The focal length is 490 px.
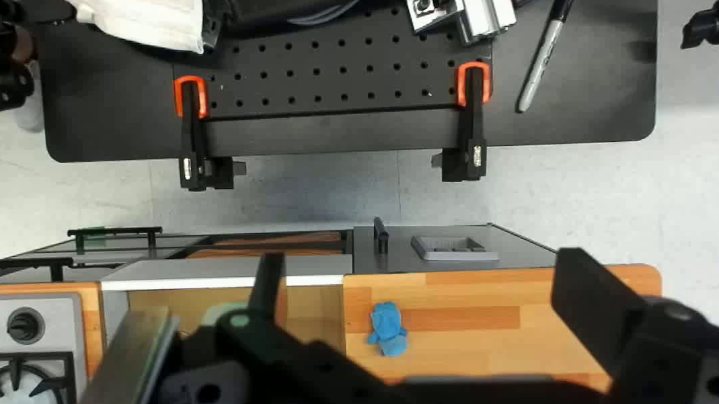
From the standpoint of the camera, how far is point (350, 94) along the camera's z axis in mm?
575

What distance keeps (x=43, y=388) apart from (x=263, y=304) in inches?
26.76

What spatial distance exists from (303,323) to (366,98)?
0.368m

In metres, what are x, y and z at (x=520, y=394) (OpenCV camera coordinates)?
(0.030, 0.036, 0.092)

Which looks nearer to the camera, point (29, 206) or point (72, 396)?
point (72, 396)

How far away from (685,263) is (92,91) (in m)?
1.290

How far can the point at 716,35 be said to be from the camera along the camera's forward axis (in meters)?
0.489

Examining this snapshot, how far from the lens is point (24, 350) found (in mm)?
642

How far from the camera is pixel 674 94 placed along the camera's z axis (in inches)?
46.68

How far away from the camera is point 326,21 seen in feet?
1.857

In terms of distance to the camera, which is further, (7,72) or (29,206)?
(29,206)

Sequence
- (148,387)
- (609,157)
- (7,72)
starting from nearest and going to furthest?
(148,387), (7,72), (609,157)

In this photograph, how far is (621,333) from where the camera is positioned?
0.127 m

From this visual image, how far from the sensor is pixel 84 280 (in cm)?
68.0

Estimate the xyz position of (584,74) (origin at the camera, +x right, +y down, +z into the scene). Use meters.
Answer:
(0.251, -0.142, 0.566)

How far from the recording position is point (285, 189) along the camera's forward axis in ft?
4.012

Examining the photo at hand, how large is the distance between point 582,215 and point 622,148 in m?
0.182

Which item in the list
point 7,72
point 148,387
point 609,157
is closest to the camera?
point 148,387

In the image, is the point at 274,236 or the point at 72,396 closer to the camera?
the point at 72,396

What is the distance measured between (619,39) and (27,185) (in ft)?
4.441

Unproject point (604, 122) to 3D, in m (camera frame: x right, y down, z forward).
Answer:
(0.276, -0.089, 0.569)

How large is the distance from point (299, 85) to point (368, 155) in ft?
2.101

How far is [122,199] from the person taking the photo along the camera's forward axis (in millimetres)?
1249
